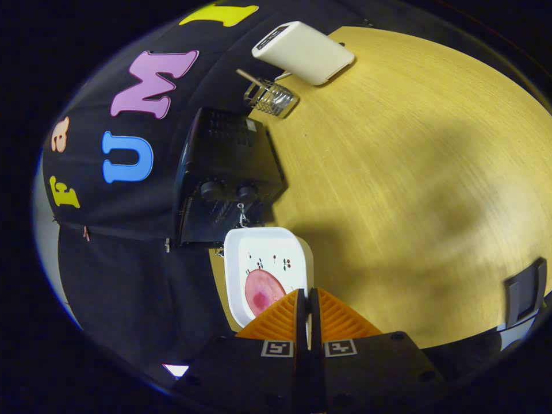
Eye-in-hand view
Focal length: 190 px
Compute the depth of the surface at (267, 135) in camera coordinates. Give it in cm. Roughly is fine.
Approx. 44 cm
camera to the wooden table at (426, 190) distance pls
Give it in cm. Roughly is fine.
Approx. 15 cm
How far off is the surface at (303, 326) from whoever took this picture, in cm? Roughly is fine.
Approx. 8 cm
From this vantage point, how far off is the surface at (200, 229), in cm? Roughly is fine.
Approx. 39 cm
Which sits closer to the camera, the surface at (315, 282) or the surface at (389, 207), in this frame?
The surface at (389, 207)
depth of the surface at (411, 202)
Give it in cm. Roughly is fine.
Approx. 17 cm
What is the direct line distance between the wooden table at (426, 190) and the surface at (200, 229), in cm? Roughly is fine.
Approx. 41 cm
